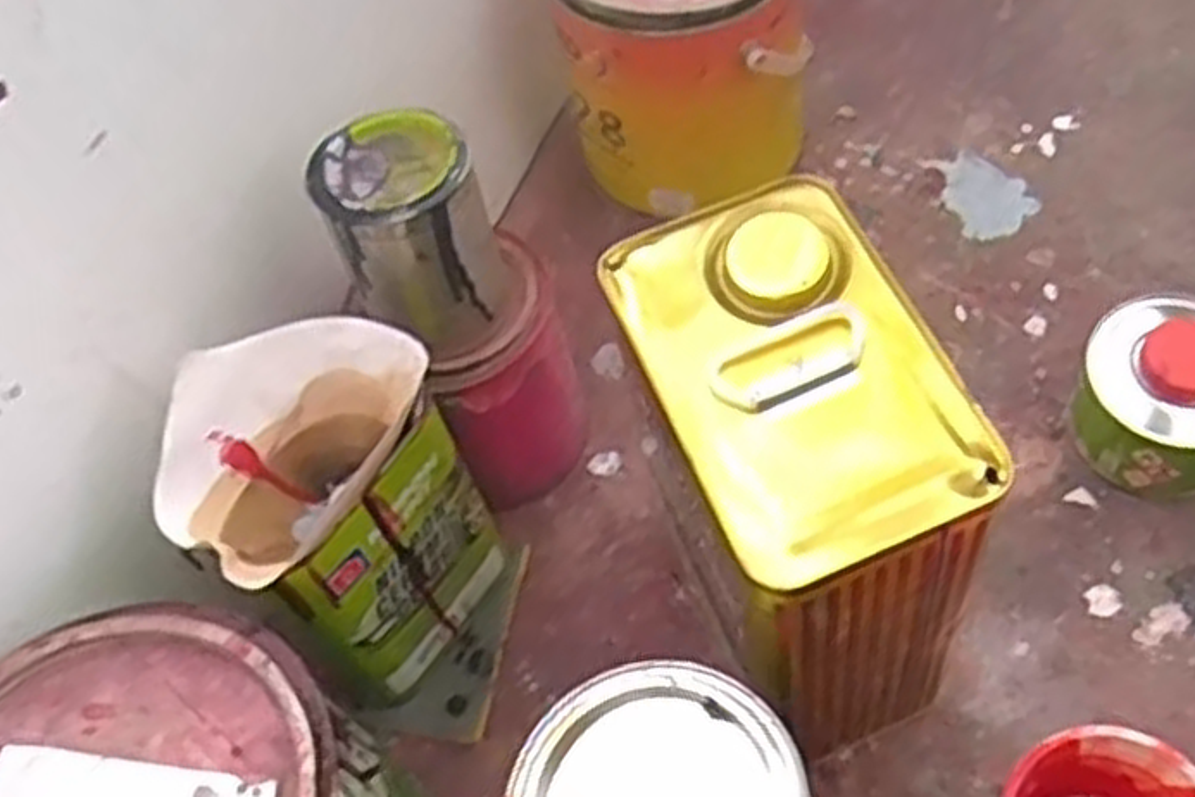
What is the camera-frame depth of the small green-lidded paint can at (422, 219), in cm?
58.3
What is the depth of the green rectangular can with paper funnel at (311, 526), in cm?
58.1
